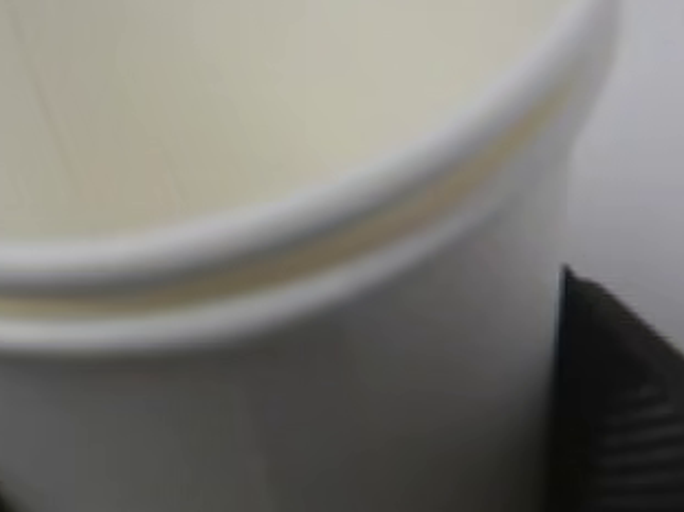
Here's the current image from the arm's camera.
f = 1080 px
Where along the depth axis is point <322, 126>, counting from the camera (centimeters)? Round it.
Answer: That's 13 cm.
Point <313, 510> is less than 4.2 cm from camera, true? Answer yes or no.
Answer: no
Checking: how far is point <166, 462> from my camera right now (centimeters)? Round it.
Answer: It's roughly 8 cm from the lens.
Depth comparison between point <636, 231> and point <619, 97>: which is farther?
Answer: Point <619, 97> is the more distant one.
